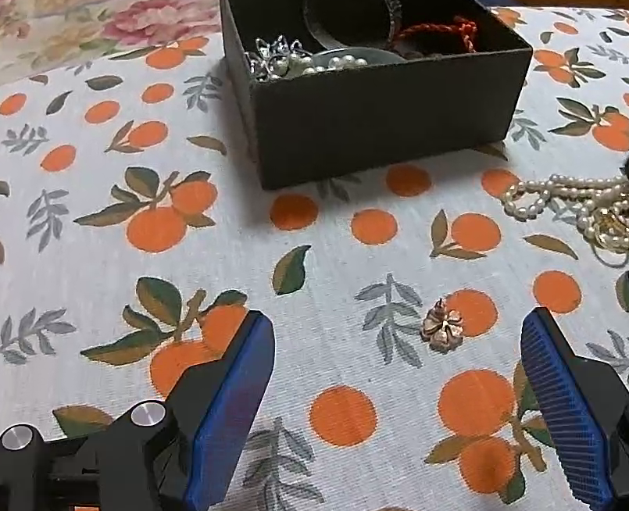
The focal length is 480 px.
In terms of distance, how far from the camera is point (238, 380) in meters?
0.100

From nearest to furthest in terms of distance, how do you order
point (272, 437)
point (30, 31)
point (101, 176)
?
1. point (272, 437)
2. point (101, 176)
3. point (30, 31)

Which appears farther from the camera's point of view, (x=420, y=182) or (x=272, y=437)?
(x=420, y=182)

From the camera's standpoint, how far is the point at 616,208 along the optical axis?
19.7cm

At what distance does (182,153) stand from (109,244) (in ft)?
0.198

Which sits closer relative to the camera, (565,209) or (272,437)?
(272,437)

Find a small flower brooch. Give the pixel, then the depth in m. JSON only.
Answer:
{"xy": [444, 326], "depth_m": 0.166}

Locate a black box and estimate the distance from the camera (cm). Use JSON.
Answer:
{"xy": [377, 119], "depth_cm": 19.4}

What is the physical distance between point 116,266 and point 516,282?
0.533ft

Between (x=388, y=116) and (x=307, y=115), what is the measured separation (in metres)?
0.037

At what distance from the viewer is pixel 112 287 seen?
0.597ft

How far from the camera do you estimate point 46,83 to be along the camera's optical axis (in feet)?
0.881

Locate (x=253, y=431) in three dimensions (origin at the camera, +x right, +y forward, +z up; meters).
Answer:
(-0.021, 0.149, -0.057)

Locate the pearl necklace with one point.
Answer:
[604,205]

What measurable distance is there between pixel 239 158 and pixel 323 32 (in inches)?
4.41

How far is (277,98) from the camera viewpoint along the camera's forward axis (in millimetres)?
172

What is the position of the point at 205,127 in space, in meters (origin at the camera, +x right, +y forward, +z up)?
(-0.058, 0.239, 0.064)

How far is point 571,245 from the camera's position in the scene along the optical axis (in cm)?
19.0

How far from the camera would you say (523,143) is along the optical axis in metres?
0.231

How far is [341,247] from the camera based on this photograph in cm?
19.3
